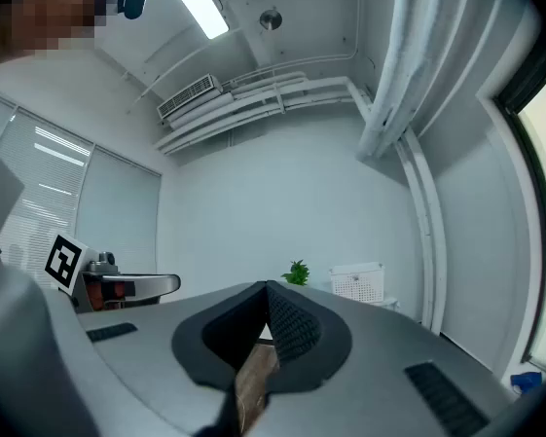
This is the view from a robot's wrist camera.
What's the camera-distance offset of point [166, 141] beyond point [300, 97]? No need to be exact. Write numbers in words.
thirty-three centimetres
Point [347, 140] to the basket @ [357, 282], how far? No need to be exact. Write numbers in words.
one hundred fifty-four centimetres
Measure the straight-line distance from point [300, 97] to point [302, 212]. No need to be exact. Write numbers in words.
one hundred thirty-two centimetres
